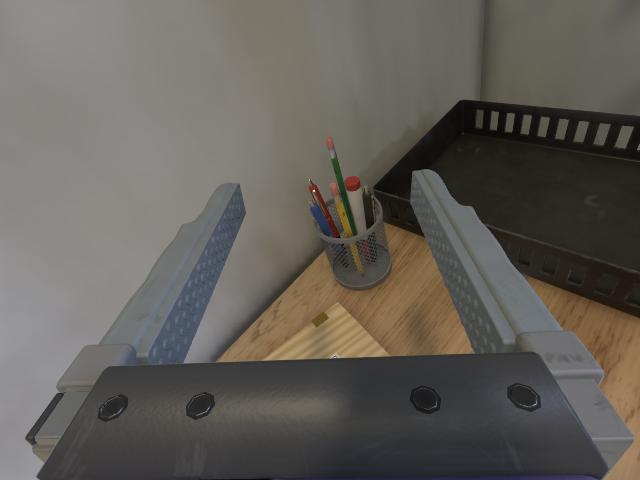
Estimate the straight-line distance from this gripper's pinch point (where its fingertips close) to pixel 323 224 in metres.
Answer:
0.219

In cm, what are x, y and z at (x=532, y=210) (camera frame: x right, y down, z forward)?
(27.9, -3.9, 45.3)

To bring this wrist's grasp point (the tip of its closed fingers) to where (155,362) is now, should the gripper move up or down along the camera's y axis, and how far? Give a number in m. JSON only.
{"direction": "down", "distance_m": 0.053}

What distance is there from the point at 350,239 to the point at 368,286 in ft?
0.292

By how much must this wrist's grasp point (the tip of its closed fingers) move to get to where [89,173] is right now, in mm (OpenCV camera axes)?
(-187, -30, 109)

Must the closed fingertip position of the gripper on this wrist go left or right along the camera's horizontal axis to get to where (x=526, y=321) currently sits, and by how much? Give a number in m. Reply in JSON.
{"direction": "right", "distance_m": 0.044}

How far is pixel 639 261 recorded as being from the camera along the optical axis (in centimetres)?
36.7

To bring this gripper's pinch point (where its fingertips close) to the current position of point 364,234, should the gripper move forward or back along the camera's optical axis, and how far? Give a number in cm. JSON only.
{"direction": "forward", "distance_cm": 20.8}

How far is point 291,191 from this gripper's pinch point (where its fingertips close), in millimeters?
279

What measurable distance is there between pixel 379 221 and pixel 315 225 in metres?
0.075

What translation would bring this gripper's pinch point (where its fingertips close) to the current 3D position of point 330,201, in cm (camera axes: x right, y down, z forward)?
(1.0, -2.5, 26.5)

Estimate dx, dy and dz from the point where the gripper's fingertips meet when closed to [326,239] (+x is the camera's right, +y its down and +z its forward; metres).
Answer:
(0.005, 0.022, 0.221)

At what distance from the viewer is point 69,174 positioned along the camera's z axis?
0.266 meters

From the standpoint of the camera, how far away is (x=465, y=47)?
24.72 inches

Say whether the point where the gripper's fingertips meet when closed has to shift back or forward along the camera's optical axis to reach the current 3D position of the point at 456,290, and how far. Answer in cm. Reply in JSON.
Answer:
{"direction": "back", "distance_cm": 6.3}

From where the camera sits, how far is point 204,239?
12.3 centimetres

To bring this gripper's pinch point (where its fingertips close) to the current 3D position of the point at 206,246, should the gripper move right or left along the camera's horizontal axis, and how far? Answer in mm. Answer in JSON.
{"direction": "left", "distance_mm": 42}

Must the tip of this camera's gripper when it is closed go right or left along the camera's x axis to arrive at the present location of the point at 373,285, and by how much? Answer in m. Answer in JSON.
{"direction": "right", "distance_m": 0.065}

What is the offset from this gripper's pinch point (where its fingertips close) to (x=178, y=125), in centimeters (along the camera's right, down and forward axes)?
(-13.1, -8.1, 14.5)

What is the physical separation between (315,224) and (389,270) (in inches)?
4.61
